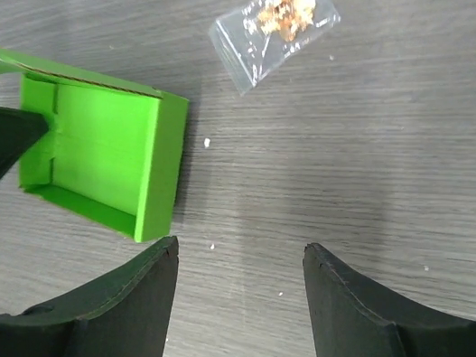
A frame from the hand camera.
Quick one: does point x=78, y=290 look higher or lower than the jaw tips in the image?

Lower.

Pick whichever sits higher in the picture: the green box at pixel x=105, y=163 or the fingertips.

The green box at pixel x=105, y=163.

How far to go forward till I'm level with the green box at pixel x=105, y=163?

0.093 m.

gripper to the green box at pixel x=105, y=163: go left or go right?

Left.

